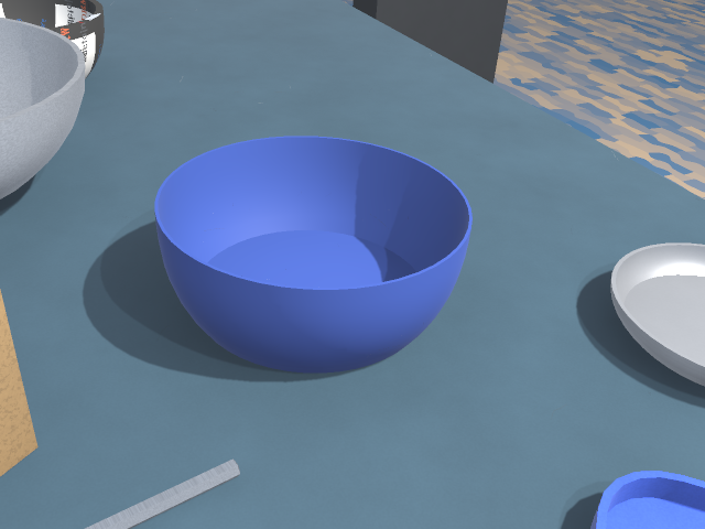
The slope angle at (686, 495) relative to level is 90 degrees.
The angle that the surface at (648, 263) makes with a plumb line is 31 degrees.
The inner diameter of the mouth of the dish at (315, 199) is 11.8 cm.
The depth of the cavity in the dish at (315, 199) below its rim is 4.3 cm.
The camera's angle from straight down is 57 degrees.
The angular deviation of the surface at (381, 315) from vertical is 5 degrees.
